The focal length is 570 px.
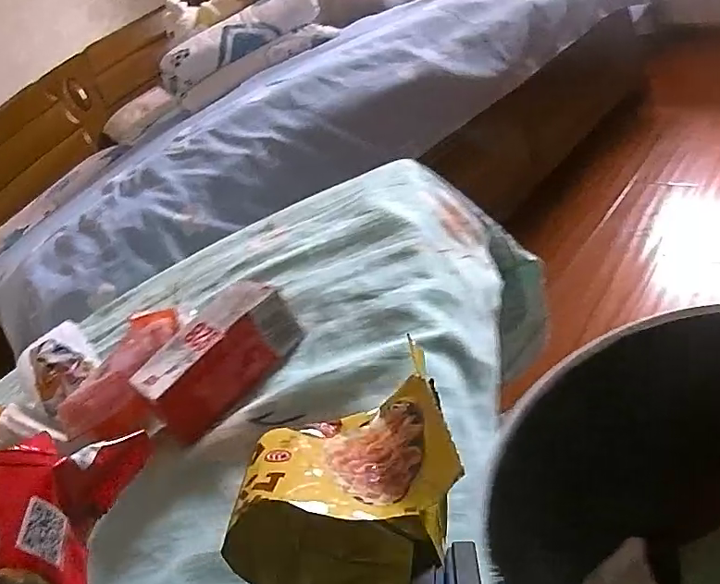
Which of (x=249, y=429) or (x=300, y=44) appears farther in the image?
(x=300, y=44)

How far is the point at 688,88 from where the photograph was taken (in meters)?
1.587

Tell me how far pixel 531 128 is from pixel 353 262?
3.354 ft

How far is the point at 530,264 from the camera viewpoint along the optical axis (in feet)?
1.778

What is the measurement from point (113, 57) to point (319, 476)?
296.5 centimetres

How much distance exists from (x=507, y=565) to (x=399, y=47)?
3.090ft

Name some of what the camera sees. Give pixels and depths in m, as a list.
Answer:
- yellow snack wrapper [345, 515]: 0.098 m
- red carton [216, 362]: 0.268 m

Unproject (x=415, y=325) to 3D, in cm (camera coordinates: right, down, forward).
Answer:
(2.5, 1.5, 25.5)

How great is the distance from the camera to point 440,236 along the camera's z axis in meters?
0.338

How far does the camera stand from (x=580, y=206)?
122.7 cm

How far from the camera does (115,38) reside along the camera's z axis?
2498 millimetres

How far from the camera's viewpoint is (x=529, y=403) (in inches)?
9.20

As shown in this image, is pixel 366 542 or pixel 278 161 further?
pixel 278 161

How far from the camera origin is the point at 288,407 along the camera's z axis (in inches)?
9.46

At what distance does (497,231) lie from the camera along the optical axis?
50.5 cm

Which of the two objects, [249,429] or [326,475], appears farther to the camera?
[249,429]

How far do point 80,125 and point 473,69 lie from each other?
2117mm

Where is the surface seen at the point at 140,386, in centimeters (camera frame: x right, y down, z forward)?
(-11.1, 4.3, 27.0)
